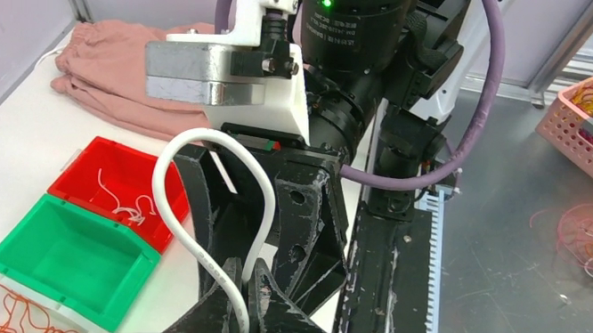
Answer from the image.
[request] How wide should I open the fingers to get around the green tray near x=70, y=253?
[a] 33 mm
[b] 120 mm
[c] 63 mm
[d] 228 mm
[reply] b
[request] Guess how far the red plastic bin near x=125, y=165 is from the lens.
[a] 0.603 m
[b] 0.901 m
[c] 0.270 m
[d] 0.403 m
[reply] a
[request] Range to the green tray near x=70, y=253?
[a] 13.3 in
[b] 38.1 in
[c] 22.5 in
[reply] c
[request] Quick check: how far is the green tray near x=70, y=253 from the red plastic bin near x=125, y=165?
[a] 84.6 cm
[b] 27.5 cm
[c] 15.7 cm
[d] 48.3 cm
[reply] c
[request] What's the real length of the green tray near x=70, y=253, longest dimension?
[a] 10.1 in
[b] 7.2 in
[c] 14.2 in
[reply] b
